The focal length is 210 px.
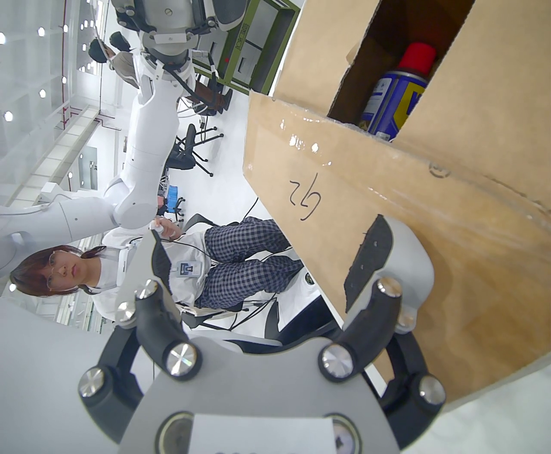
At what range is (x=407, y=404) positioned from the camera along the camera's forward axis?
5.3 centimetres

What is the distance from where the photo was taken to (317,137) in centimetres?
16.0

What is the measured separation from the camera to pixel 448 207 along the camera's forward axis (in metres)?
0.080

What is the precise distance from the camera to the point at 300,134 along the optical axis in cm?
18.0

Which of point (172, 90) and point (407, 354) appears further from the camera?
point (172, 90)

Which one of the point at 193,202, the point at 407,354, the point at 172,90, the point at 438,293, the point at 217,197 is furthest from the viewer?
the point at 193,202

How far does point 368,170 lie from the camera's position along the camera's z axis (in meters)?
0.116

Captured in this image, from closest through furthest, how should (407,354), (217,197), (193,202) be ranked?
(407,354) < (217,197) < (193,202)

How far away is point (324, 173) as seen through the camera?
15.4cm

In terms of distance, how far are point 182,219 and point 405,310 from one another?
4.508 m

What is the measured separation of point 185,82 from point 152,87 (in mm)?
62

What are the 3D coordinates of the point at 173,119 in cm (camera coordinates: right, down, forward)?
(-17.7, -19.1, 38.5)

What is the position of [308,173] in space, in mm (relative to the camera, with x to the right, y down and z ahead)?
(35, -40, 174)

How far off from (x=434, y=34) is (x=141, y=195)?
553 mm

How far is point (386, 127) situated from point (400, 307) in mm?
212

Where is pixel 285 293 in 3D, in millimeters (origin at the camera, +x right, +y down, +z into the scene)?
(79, 314, 860)

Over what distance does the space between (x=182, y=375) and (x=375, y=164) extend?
126mm

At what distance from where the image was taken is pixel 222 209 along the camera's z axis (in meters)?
2.474

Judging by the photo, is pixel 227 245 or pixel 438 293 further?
pixel 227 245

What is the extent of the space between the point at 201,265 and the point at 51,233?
0.601 meters

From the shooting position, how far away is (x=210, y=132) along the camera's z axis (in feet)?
9.898

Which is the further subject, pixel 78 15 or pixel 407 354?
pixel 78 15

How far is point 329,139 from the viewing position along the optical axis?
14.8 cm
